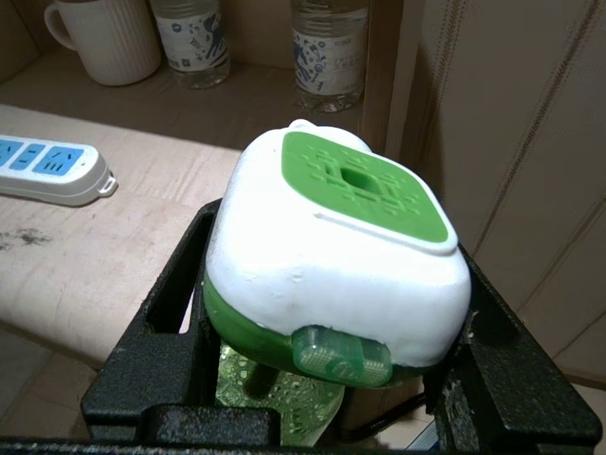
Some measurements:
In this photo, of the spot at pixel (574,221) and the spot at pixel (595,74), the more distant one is the spot at pixel (574,221).
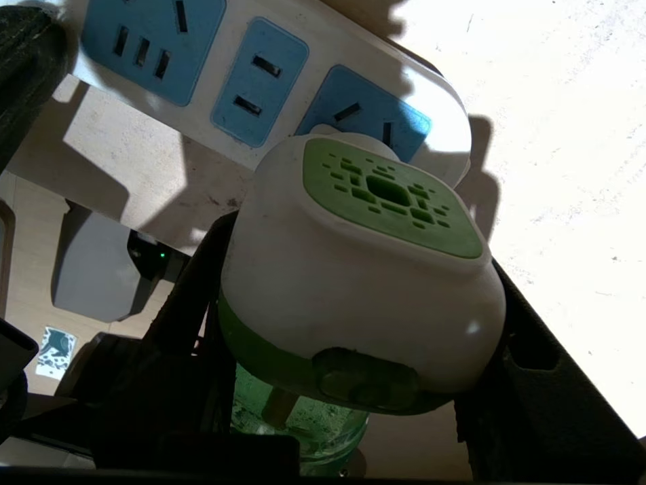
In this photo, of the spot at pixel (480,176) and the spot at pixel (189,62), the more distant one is the spot at pixel (480,176).
